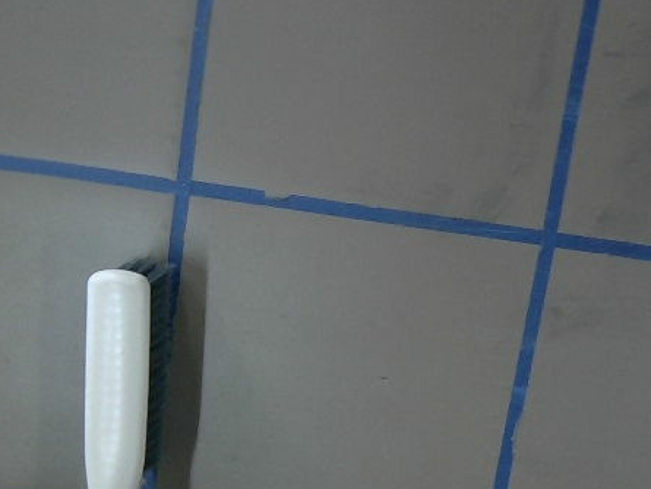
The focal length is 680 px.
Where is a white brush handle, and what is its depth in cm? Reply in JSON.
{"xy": [119, 293], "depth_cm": 40.1}
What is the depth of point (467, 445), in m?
0.466
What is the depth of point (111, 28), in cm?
43.3
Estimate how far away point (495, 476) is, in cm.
46.8
